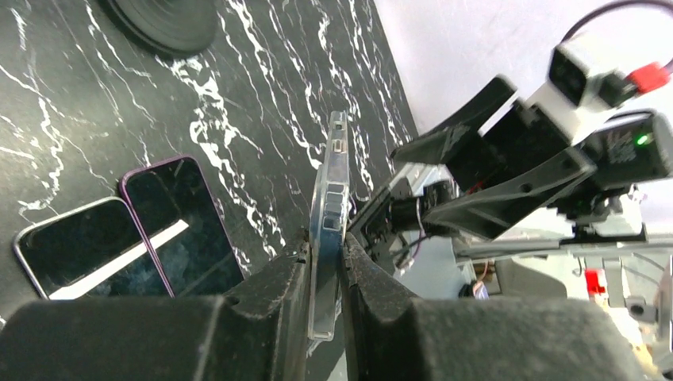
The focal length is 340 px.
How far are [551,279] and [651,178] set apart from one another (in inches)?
119.48

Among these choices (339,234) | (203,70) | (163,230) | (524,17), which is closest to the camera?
(339,234)

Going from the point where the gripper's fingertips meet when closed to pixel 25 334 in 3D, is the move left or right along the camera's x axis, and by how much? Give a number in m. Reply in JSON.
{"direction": "left", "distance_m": 0.026}

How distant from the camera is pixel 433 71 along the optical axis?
734 millimetres

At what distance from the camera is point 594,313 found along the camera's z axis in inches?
1.29

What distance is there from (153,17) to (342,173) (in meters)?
0.272

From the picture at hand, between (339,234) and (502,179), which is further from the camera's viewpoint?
(502,179)

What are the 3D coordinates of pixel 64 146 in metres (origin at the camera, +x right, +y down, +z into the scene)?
(-0.193, -0.034, 0.246)

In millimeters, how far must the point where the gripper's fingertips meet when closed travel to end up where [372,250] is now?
409

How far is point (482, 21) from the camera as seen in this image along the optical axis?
0.651 meters

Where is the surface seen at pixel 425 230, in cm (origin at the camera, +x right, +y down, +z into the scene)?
(15.5, 6.0, 55.7)

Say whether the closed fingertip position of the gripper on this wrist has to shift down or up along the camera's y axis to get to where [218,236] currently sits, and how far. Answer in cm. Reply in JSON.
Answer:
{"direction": "down", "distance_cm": 2.4}

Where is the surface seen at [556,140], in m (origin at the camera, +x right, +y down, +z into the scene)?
(0.182, -0.043, 0.273)

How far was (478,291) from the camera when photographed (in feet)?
2.850

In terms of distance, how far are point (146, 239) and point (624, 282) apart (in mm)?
961

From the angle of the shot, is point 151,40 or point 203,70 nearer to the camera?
point 151,40

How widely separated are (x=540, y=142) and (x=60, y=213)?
0.372 meters

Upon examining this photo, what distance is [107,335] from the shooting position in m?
0.031

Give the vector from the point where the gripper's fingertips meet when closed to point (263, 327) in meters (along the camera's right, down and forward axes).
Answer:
(-0.006, 0.000, -0.105)

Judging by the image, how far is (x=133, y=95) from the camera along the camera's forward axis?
0.952 feet

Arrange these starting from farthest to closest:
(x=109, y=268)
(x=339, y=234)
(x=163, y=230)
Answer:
(x=163, y=230) > (x=109, y=268) > (x=339, y=234)

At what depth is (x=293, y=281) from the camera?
0.287 feet

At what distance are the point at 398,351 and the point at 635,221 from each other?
62.7 centimetres

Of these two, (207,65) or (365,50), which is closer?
(207,65)

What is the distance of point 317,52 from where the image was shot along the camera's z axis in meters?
0.514

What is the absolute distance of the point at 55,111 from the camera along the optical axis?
0.245m
